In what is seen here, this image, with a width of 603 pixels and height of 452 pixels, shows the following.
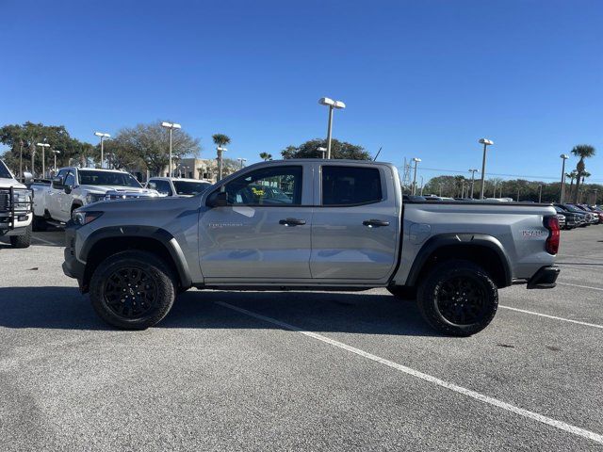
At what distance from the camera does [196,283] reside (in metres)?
5.35

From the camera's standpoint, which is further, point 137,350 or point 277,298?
point 277,298

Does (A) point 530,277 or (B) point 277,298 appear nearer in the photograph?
(A) point 530,277

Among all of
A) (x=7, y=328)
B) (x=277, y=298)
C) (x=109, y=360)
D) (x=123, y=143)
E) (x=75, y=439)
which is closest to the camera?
(x=75, y=439)

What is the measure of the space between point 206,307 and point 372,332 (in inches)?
89.3

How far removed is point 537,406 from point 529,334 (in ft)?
6.92

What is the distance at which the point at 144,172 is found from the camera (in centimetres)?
5603

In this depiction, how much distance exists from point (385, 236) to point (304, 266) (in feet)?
3.12

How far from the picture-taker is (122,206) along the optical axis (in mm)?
5250

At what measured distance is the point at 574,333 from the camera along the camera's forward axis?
5.66m

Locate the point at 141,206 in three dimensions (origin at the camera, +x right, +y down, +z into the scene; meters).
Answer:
(-1.75, -0.21, 5.24)

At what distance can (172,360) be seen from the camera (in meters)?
4.38

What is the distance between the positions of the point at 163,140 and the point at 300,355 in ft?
158

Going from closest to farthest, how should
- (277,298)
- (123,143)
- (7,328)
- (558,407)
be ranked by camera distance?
(558,407), (7,328), (277,298), (123,143)

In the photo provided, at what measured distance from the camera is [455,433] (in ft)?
10.5

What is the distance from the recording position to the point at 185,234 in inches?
205

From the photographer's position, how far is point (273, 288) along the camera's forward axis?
540 cm

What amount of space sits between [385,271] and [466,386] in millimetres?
1645

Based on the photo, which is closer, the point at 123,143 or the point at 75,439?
the point at 75,439

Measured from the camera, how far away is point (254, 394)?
3.71 m

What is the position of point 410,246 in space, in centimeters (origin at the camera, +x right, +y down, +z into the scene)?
(120, 22, 527)

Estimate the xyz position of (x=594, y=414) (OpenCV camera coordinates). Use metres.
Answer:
(2.16, 1.39, 3.53)

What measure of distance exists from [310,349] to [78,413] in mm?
2171
